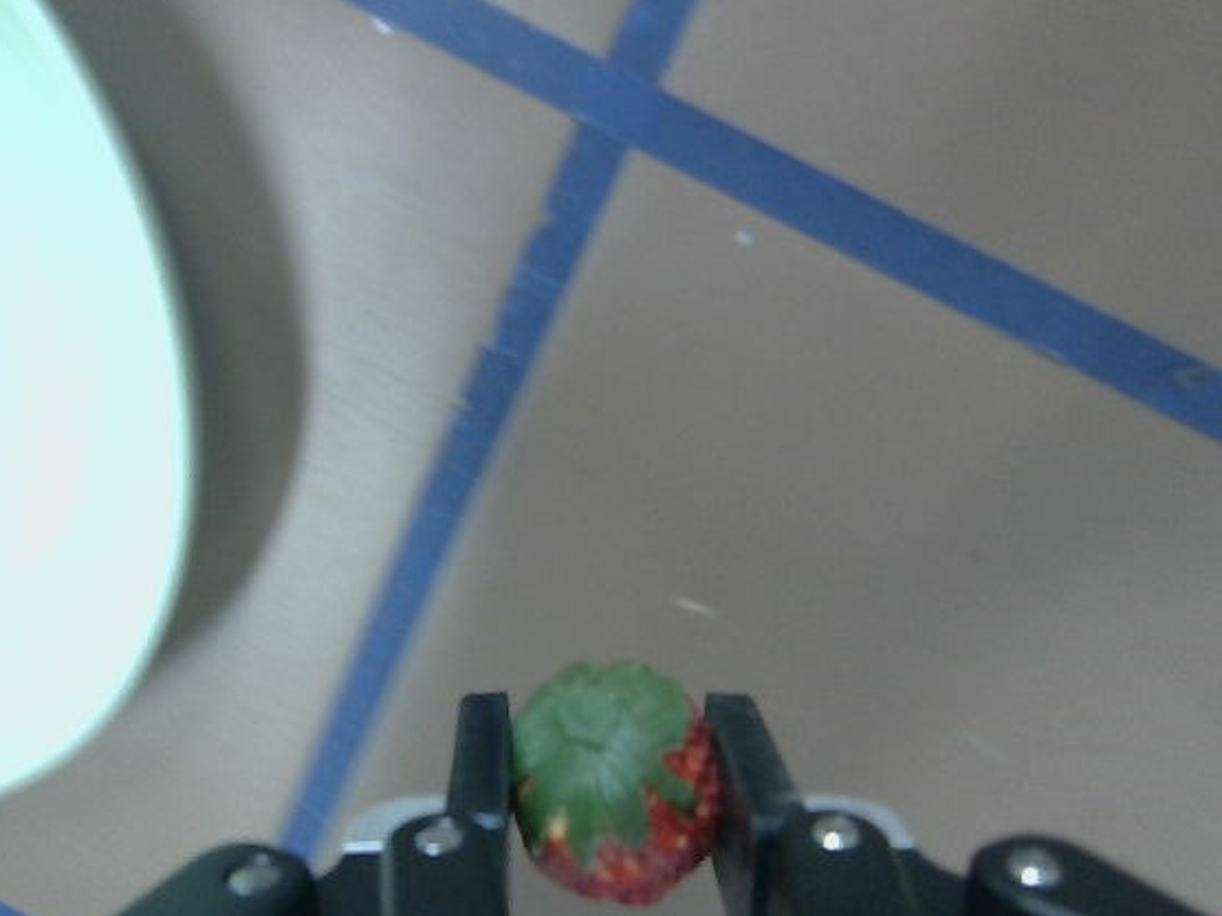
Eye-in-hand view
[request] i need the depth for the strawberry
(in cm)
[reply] Roughly 13.0 cm.
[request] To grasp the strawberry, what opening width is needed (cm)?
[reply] 2.6 cm or so.
